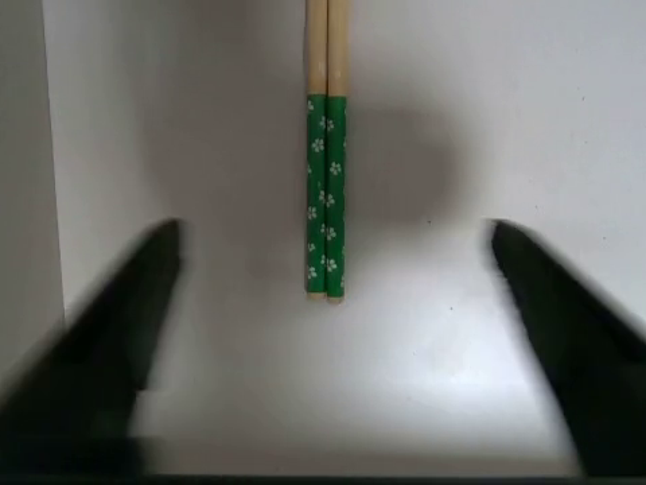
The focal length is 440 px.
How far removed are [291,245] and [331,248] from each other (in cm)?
1.6

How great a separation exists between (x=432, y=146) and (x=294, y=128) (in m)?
0.051

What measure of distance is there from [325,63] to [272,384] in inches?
4.92

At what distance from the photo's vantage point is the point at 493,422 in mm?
177

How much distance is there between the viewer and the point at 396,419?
7.05 inches

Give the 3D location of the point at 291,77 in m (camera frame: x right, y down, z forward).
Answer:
(-0.011, -0.059, 0.157)

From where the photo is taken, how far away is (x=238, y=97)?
0.520 ft

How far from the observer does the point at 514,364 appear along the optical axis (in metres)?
0.173

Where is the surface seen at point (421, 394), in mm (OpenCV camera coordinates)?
(39, 60, 177)

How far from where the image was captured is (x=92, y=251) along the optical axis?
6.58 inches

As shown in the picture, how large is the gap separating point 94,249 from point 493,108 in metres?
0.158

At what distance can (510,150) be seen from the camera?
161mm

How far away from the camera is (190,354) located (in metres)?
0.177

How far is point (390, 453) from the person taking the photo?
18.1 centimetres

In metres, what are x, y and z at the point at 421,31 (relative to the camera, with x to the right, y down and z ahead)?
(0.034, -0.074, 0.154)

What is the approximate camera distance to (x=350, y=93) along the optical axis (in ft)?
0.521

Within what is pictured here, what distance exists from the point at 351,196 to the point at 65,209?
0.359ft

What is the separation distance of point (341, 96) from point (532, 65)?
2.66 inches
